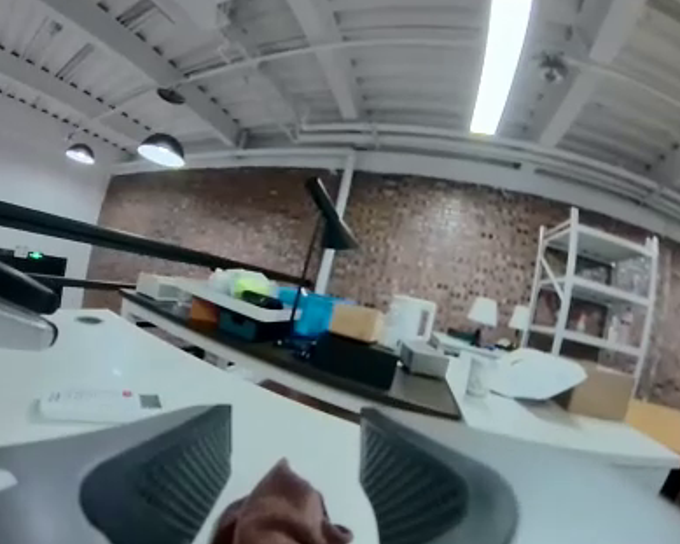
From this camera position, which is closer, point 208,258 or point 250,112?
point 208,258

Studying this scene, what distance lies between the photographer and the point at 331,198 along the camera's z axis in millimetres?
3050

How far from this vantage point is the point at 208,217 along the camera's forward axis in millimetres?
3514

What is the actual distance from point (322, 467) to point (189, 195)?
4.439 metres

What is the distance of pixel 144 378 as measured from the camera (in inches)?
11.34

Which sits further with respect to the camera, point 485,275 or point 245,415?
point 485,275

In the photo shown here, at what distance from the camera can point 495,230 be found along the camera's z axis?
8.302ft

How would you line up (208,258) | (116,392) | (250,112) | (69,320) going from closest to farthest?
(116,392) < (69,320) < (208,258) < (250,112)

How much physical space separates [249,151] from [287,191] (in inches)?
32.12

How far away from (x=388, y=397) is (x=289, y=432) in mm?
303

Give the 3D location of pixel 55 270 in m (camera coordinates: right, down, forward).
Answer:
(-6.012, -0.103, 3.652)

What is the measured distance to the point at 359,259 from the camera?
112.80 inches

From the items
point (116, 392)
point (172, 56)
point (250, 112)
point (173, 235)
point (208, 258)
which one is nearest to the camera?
point (116, 392)

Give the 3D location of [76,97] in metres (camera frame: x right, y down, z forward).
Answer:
(-3.752, -2.712, 2.282)

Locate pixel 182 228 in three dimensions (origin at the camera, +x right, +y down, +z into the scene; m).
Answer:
(-2.451, -0.717, 3.641)

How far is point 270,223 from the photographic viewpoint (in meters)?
3.227

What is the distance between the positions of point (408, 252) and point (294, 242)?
130.9cm

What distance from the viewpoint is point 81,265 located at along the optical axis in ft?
13.819

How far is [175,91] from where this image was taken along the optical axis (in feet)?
6.492

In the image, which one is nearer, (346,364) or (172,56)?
(346,364)

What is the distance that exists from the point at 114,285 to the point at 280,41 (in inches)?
94.12

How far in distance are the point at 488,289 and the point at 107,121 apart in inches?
228.29

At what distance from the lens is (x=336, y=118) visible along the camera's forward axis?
114.65 inches
